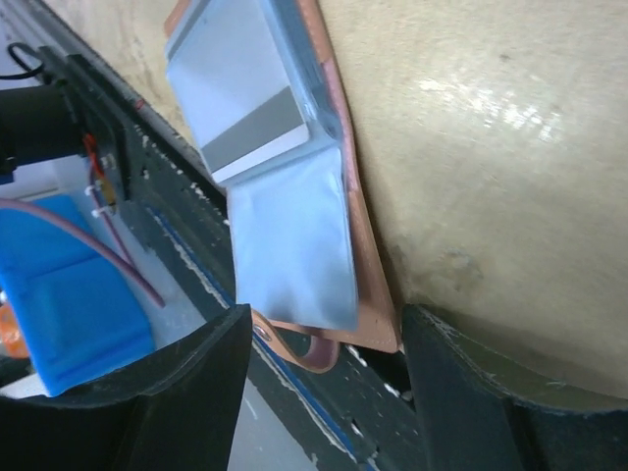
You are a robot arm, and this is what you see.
0.04 meters — is point [616, 219] closer than that to the camera? (yes/no)
No
which is nearer, point [516, 167] or point [320, 320]
point [516, 167]
For this image, determine the depth of point [97, 50]. (in meters) Number only.
0.327
